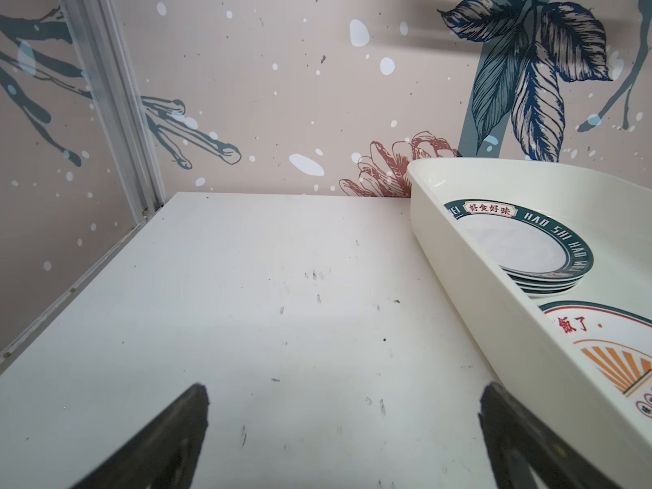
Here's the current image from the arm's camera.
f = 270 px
Prompt: distance from camera to the sunburst plate near <651, 382>, in cm?
Response: 20.3

Prompt: Compared with pixel <170, 179>, is the bin wall near <482, 296> closer to the camera? (Y/N)
Response: Y.

Prompt: Camera-to-scuffed bench near <250, 296> range, in cm?
Response: 29.4

Prompt: Depth of pixel <324, 405> from the viewer, in cm?
Response: 20.5

Prompt: If you measured from the camera, how much farther would pixel <50, 117> be than pixel <624, 366>, in cm?
Response: 12.2

